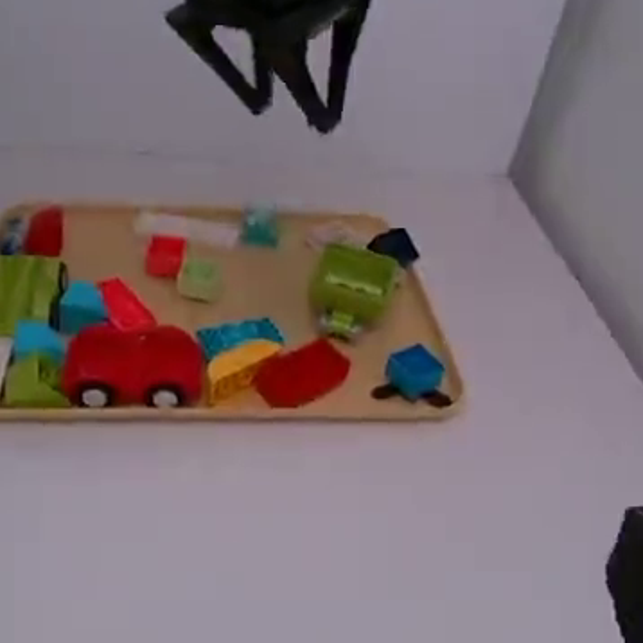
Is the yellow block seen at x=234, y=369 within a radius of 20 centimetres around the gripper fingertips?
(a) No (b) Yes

a

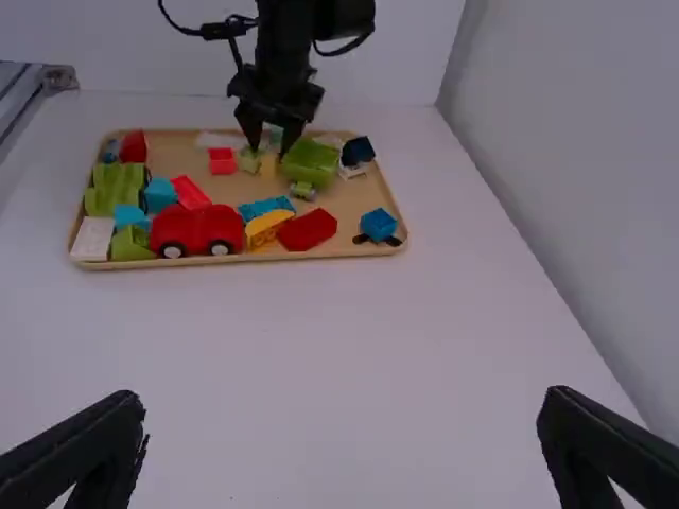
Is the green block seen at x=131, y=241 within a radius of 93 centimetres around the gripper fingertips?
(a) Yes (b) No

a

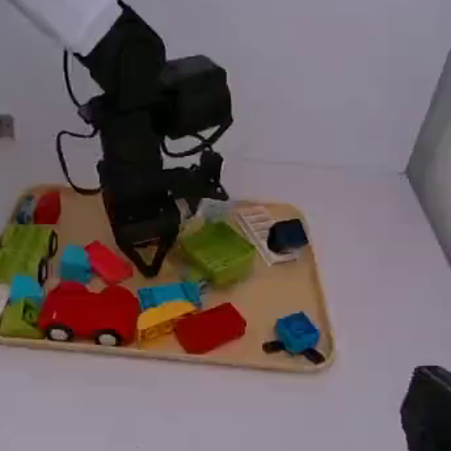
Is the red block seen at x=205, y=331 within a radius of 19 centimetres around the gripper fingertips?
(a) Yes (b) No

b

